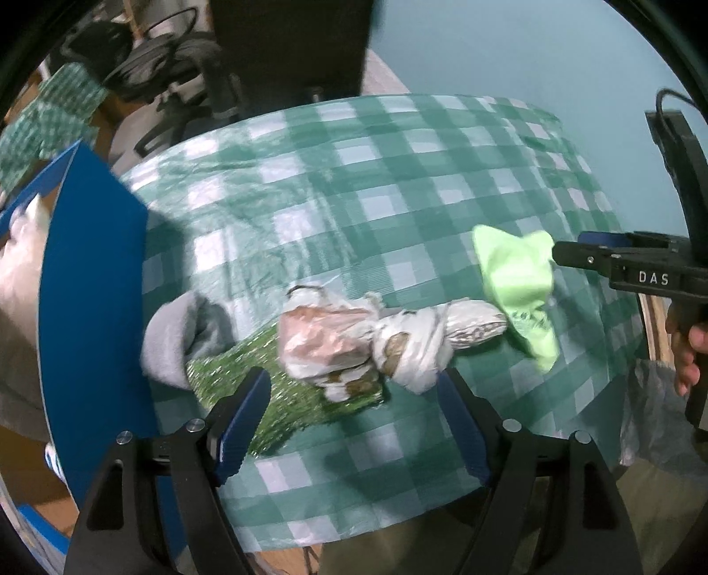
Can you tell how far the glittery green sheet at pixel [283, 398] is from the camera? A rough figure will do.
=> around 159 mm
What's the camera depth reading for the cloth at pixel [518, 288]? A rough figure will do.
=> around 186 mm
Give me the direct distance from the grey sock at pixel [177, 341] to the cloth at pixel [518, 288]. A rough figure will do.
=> around 243 mm
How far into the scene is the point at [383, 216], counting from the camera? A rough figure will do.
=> around 210 mm
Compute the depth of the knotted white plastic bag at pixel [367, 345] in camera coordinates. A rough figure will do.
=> around 150 mm
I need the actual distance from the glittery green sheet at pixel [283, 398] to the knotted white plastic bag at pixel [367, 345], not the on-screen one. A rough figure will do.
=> around 64 mm
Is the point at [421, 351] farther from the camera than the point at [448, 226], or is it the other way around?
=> the point at [448, 226]
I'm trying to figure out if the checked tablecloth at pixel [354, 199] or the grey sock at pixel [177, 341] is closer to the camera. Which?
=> the grey sock
